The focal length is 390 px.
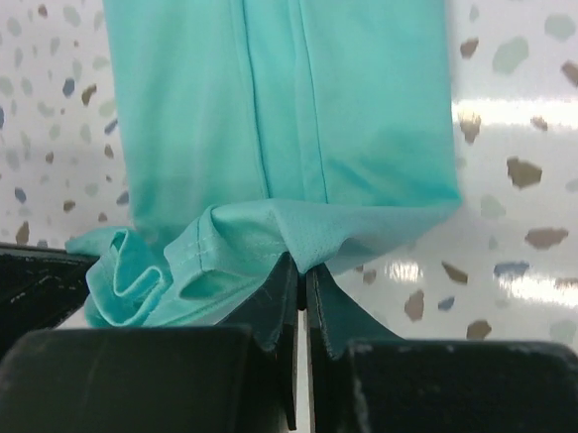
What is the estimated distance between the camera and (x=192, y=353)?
33mm

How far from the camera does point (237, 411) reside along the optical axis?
0.034 meters

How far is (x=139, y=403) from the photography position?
1.20 inches

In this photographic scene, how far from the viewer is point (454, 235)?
0.229 metres

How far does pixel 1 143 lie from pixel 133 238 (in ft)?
0.804

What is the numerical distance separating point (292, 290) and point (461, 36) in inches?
7.50

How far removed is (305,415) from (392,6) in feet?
0.906

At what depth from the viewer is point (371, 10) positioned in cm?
22.5

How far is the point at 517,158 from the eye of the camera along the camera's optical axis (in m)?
0.211

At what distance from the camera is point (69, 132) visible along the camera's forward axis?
33.1 cm

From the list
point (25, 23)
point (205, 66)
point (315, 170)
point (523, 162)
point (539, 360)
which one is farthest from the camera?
point (25, 23)

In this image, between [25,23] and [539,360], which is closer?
[539,360]

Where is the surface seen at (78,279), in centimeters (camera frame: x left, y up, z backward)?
(11.5, -3.5, -21.7)

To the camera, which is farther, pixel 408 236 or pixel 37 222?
pixel 37 222

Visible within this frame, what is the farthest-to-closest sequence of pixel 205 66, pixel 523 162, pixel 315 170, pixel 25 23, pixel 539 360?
pixel 25 23, pixel 205 66, pixel 315 170, pixel 523 162, pixel 539 360

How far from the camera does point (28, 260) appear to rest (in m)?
0.202

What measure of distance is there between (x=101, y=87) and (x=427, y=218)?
0.873 ft

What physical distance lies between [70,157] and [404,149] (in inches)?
10.75

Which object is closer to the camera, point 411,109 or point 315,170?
point 411,109

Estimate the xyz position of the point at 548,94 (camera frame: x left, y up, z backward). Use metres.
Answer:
(-0.140, 0.066, -0.202)

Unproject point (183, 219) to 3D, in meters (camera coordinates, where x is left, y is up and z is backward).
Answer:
(0.078, -0.002, -0.293)

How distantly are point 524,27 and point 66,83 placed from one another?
13.11 inches

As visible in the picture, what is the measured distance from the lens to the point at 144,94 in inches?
11.57
